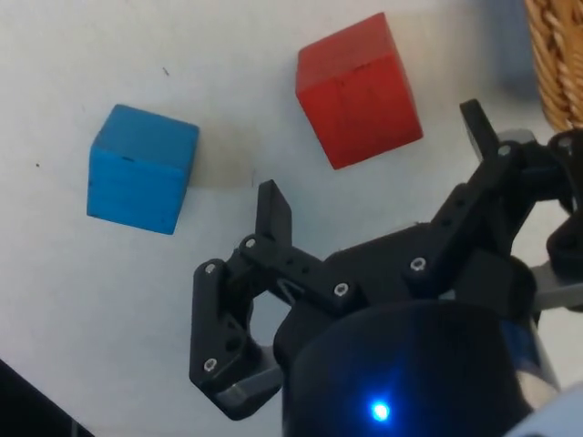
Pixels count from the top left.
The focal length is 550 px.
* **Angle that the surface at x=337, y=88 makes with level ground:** 3 degrees
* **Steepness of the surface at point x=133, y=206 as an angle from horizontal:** 1 degree
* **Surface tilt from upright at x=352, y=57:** 1 degree
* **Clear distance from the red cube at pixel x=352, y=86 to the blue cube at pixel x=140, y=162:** 0.073 m
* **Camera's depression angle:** 50 degrees
